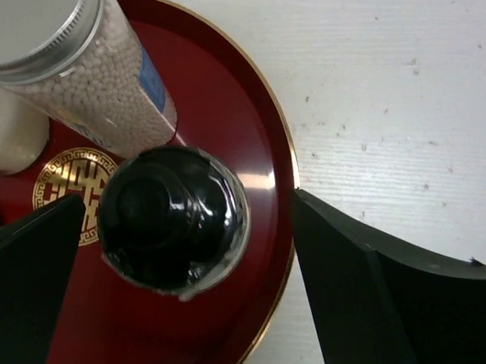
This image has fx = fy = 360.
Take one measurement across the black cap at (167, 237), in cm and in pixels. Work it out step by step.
Physical size: about 5.4 cm
Opposite edges: (148, 288), (200, 150)
Size in pixels = sqrt((200 - 148)^2 + (288 - 150)^2) = 147 px
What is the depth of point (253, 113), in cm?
25.0
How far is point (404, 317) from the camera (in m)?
0.065
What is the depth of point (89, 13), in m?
0.119
